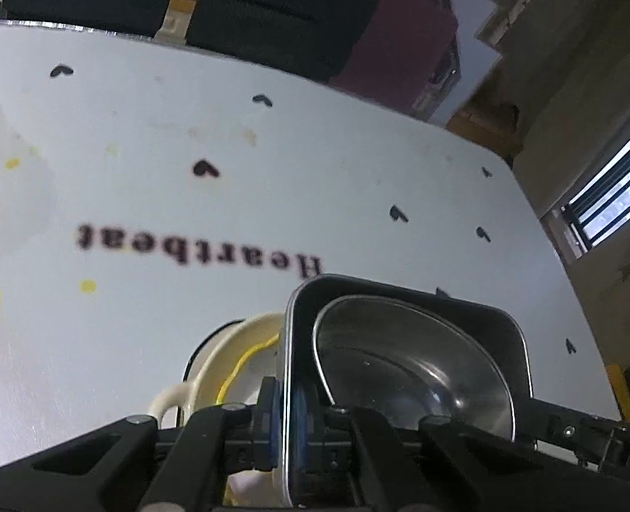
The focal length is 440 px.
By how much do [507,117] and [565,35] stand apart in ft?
2.674

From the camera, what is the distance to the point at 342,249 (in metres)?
0.435

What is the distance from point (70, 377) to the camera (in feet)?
0.807

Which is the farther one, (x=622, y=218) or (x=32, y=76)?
(x=622, y=218)

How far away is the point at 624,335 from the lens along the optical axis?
72.62 inches

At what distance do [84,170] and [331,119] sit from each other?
349 millimetres

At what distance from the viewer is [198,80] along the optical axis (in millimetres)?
506

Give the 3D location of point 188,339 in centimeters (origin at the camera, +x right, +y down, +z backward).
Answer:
(-9.2, 6.1, -30.5)

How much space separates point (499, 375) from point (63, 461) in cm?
17.3

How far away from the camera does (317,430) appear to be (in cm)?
10.0

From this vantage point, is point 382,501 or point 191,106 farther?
point 191,106

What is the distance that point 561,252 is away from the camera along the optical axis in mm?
2531

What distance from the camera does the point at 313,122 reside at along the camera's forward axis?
55.8cm

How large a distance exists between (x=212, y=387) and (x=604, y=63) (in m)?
3.025

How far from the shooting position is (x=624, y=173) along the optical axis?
2.241 meters

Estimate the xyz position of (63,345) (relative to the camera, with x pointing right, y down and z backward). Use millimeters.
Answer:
(-171, 59, -255)

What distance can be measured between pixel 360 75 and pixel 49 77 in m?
1.761

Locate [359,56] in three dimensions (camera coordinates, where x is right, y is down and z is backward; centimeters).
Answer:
(21.4, -92.4, -186.0)

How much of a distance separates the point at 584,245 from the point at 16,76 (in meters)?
2.981

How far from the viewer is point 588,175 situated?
2.391 m

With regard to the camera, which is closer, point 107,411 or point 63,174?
point 107,411

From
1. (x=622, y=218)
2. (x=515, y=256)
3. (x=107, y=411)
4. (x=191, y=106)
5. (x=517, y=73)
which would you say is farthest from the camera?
(x=517, y=73)

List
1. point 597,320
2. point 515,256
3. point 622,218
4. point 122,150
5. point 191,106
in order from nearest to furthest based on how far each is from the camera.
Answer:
1. point 122,150
2. point 191,106
3. point 515,256
4. point 597,320
5. point 622,218
